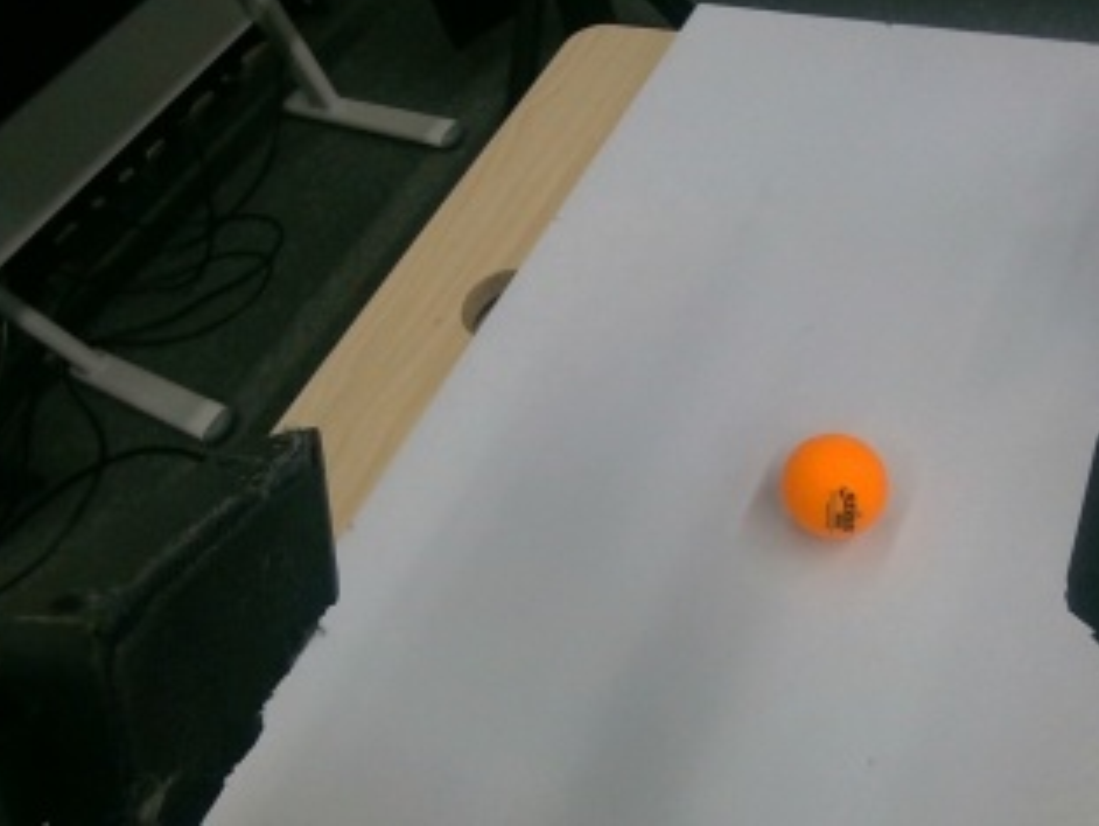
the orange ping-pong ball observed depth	27.9 centimeters
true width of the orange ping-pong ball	3.8 centimeters
